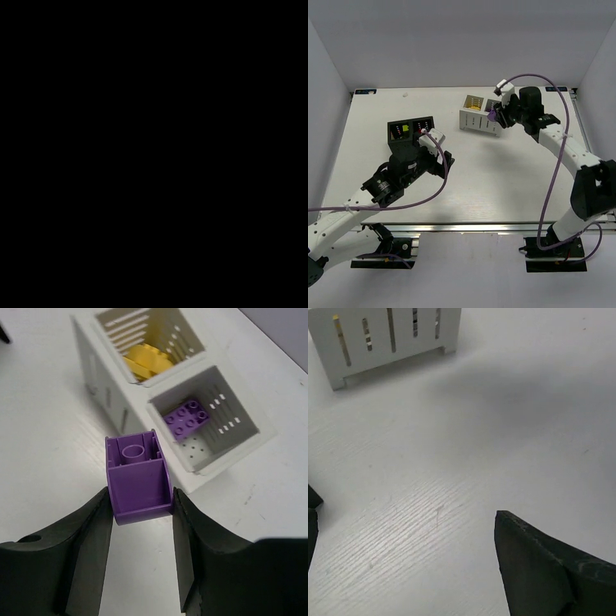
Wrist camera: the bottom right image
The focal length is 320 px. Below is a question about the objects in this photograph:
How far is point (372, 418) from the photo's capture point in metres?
0.422

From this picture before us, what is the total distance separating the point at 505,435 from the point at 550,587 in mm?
352

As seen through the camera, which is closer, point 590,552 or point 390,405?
point 590,552

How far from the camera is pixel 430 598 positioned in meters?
0.337

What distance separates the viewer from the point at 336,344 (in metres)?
0.372

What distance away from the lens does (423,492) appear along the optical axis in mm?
387

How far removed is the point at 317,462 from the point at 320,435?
0.039 meters

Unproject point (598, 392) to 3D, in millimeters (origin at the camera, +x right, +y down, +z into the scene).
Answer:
(186, -94, 477)

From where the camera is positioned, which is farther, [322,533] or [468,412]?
[468,412]

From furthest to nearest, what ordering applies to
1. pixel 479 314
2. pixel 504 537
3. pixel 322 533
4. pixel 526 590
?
pixel 479 314, pixel 322 533, pixel 504 537, pixel 526 590

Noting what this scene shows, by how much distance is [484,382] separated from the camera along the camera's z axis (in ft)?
1.528

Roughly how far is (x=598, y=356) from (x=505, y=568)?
1.503 feet

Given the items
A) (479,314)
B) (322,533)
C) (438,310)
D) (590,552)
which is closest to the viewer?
(322,533)

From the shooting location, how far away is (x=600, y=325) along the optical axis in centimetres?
53.3

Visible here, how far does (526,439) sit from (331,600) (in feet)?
1.002

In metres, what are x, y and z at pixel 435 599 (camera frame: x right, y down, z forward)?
(-0.028, 0.148, 0.337)

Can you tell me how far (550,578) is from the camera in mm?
88

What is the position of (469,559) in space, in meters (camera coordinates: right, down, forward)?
(0.008, 0.110, 0.360)

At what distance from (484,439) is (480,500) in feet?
0.272

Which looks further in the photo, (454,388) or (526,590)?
(454,388)

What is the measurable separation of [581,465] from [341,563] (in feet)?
1.027

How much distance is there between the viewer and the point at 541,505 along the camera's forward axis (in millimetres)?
397

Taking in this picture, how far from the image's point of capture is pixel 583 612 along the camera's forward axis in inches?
2.83
